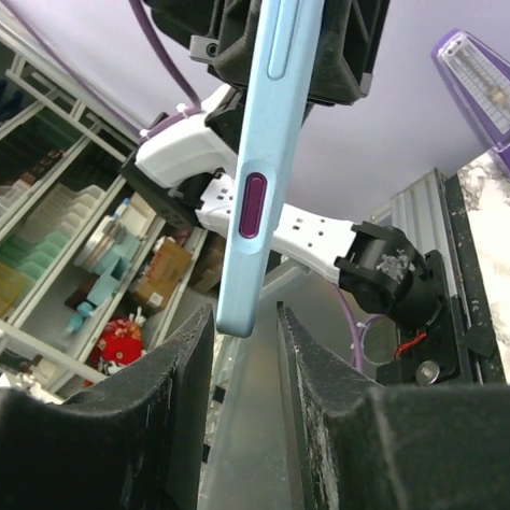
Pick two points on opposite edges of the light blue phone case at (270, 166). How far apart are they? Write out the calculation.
Physical size ~ 1.3 cm
Opposite edges: (238, 161), (291, 170)
Size in the image = sqrt((291 - 238)**2 + (170 - 161)**2) = 54 px
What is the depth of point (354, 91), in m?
0.154
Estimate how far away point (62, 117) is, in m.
2.408
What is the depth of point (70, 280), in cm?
235.2
